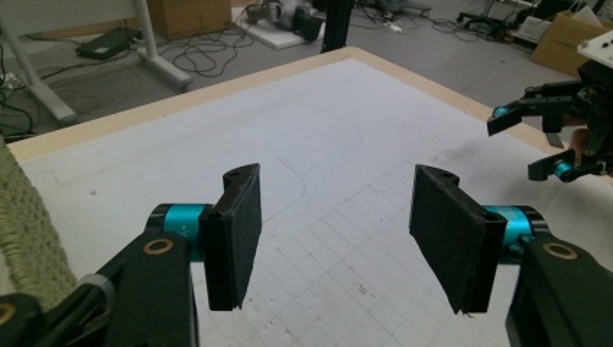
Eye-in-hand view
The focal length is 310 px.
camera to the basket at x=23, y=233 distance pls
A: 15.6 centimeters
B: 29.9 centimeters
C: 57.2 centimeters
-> A
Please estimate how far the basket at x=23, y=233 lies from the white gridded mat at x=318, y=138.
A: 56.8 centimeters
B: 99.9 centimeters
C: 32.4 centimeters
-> C
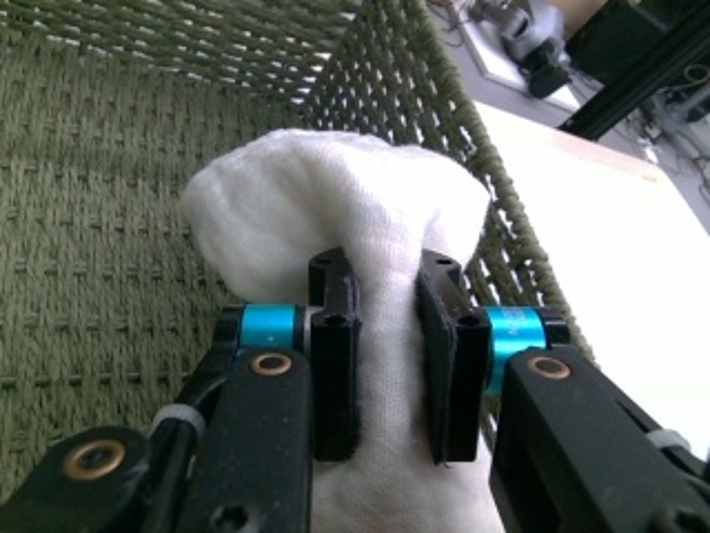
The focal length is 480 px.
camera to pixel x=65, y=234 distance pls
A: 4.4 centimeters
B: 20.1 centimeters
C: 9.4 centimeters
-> B
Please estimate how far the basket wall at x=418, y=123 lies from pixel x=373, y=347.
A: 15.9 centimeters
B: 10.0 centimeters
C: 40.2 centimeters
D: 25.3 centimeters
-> A
